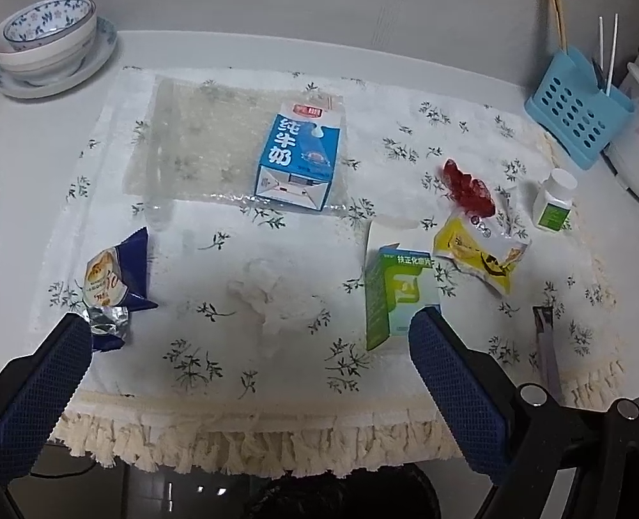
Check if the spot at (369,363) is closer to camera than the spot at (483,448).
no

Which is further off, the spot at (154,493) or the spot at (341,328)?
spot at (154,493)

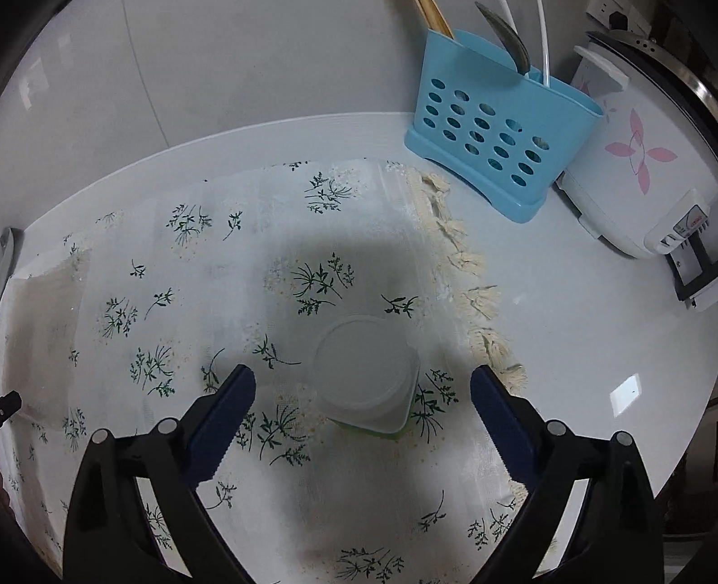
Check if the spot at (288,505) is closer to camera than the spot at (487,230).
yes

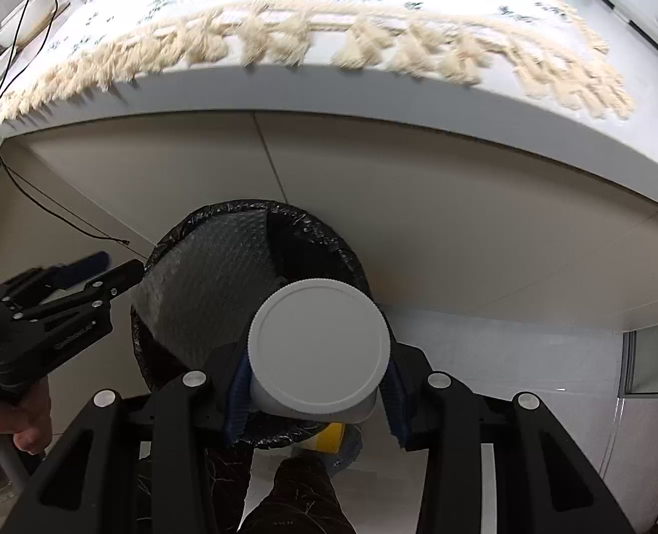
Check if the spot at (234,397) is closer to camera than the spot at (297,158).
yes

